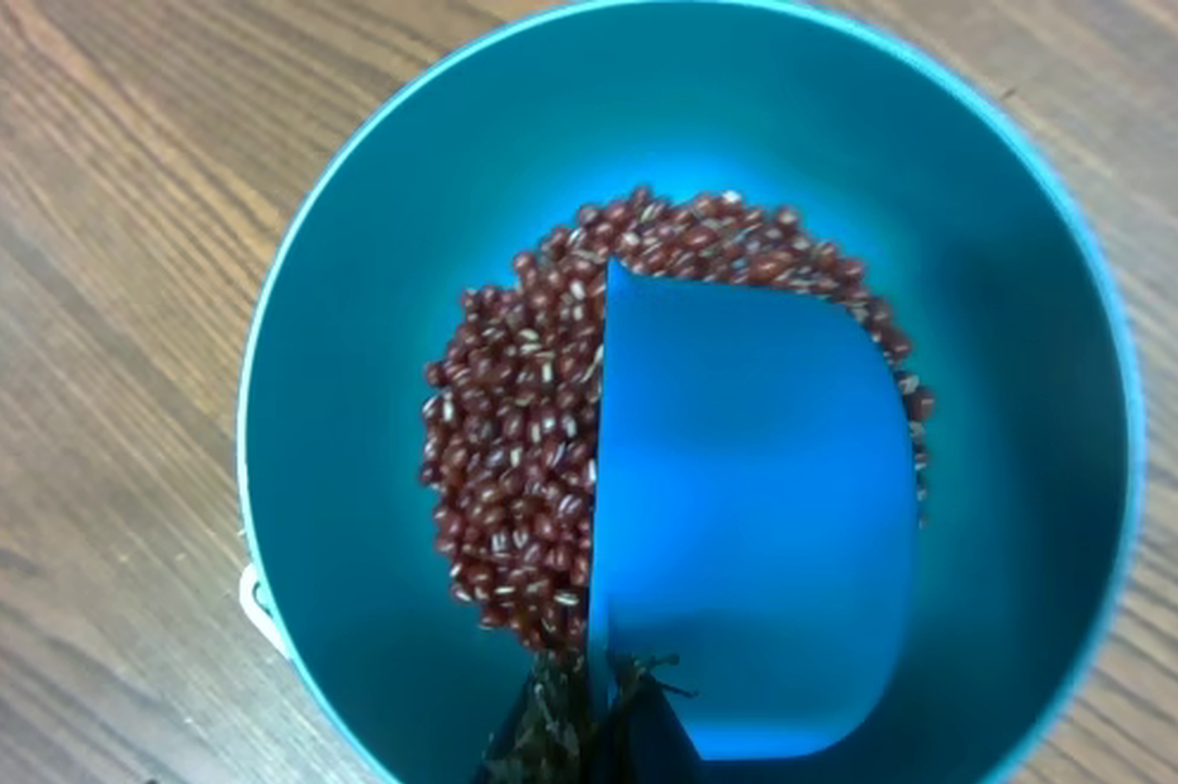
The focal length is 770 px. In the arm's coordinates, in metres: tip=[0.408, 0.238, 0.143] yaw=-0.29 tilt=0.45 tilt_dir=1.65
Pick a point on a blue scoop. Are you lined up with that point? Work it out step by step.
Blue scoop: pixel (761, 523)
Going straight down, the gripper lands at: (694, 527)
Error right in the image ~ 0.017 m
Error up in the image ~ 0.022 m
Image right, in the arm's axes = (cos(yaw), sin(yaw)) = (cos(-0.29), sin(-0.29)) = (0.958, -0.286)
Image up, in the arm's axes = (-sin(yaw), cos(yaw)) = (0.286, 0.958)
Move = error right * image right + error up * image up = 0.017 * (0.958, -0.286) + 0.022 * (0.286, 0.958) = (0.023, 0.016) m
Target = tip + move = (0.408, 0.238) + (0.023, 0.016) = (0.431, 0.254) m
Distance to move = sqrt(0.023**2 + 0.016**2) = 0.028 m
Lined up (within 0.02 m)? 0.028 >= 0.02, so no
